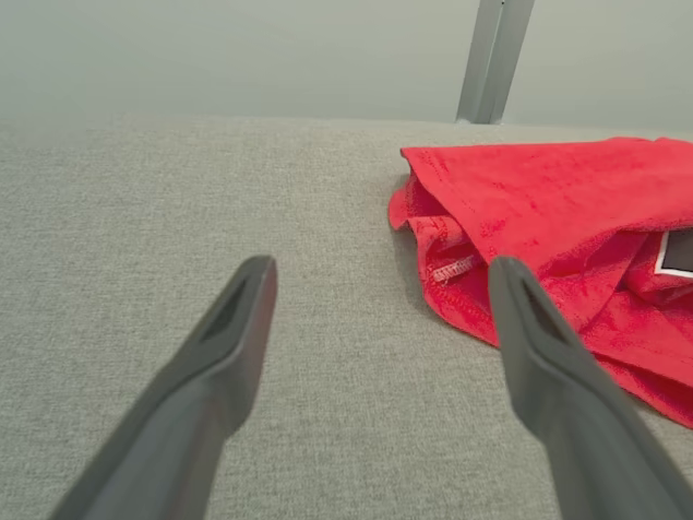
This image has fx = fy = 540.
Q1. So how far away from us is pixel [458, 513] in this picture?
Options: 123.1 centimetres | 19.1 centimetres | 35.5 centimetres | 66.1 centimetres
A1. 19.1 centimetres

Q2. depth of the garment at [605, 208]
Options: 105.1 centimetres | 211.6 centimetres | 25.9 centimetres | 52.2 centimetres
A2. 25.9 centimetres

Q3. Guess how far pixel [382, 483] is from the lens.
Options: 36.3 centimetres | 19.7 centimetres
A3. 19.7 centimetres

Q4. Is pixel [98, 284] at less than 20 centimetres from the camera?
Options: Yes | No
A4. No

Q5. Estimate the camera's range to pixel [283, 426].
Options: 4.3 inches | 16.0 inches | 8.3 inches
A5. 8.3 inches

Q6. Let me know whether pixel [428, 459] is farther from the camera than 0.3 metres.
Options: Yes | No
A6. No

